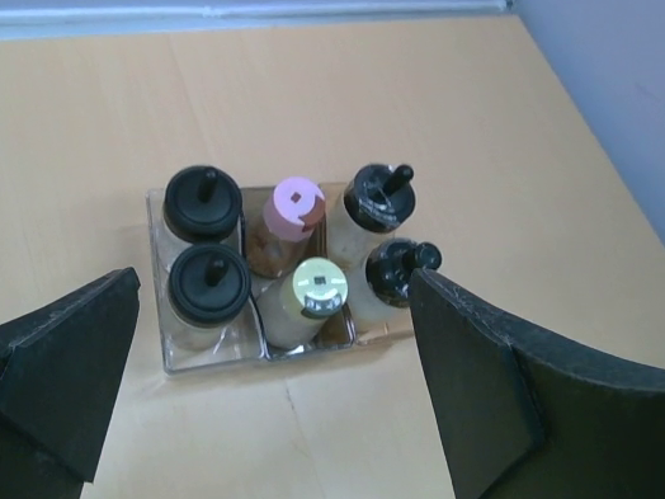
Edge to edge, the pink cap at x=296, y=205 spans 4.3 centimetres.
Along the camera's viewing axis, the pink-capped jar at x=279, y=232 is 42.0 centimetres out.
